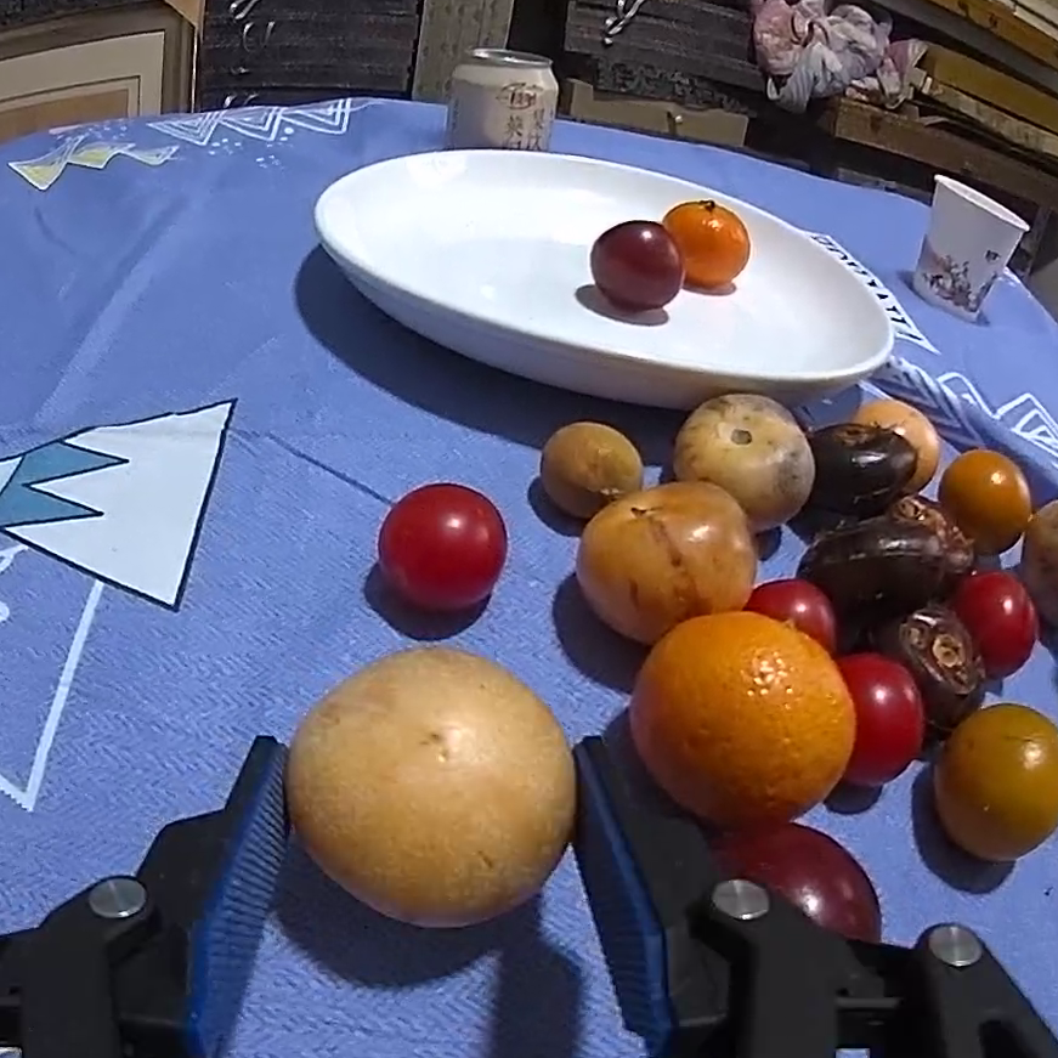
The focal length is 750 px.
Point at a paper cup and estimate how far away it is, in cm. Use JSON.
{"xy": [973, 236], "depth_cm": 33.8}
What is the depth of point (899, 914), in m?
0.130
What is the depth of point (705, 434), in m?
0.203
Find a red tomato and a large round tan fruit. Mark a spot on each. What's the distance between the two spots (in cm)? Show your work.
Red tomato: pixel (440, 543), depth ≈ 17.0 cm
Large round tan fruit: pixel (434, 790), depth ≈ 10.1 cm
Offset in the image plane ≈ 3.7 cm
Depth offset = 17.0 - 10.1 = 6.9 cm
Distance = √(offset in the image plane² + depth offset²) = √(3.7² + 6.9²) = 7.8 cm
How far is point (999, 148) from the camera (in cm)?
98.9
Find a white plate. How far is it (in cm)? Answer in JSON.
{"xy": [474, 247], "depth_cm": 32.7}
